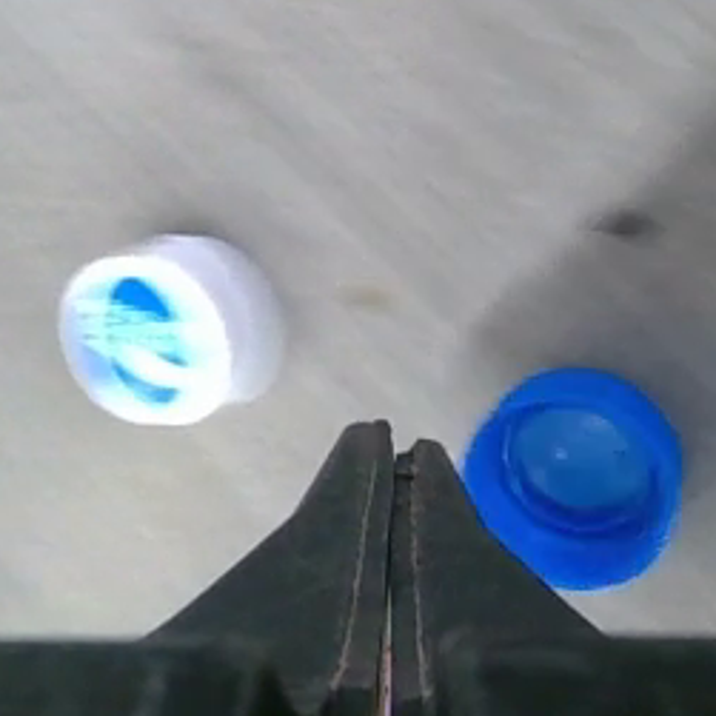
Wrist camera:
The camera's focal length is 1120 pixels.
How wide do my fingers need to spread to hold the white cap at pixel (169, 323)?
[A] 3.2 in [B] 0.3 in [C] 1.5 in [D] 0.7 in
C
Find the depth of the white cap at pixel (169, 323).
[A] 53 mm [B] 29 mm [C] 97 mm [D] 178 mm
D
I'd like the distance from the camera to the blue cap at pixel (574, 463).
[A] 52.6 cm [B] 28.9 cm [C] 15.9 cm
C
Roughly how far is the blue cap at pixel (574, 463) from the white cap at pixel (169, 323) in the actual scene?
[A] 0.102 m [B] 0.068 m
B
